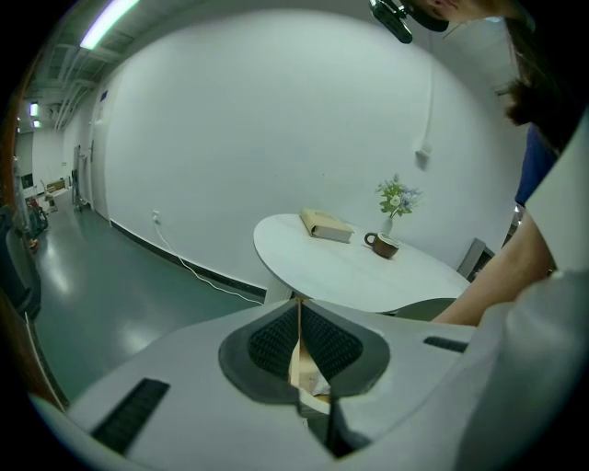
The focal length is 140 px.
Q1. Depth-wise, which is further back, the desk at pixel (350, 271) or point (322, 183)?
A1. point (322, 183)

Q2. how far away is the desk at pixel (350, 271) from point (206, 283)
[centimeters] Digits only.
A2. 112.0

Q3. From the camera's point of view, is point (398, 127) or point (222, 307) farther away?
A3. point (222, 307)

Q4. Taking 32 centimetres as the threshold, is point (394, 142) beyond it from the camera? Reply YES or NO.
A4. YES

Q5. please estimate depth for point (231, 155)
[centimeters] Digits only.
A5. 68.4

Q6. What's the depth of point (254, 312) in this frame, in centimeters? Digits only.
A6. 8.4

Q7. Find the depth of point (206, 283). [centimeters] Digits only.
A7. 96.8

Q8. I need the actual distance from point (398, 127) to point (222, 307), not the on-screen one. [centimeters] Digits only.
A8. 160.8

